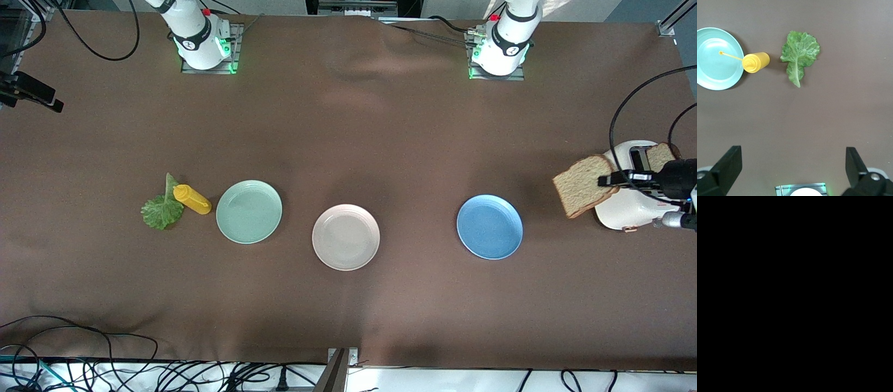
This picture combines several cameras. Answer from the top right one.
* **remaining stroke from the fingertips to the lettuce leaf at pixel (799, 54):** 41.1 cm
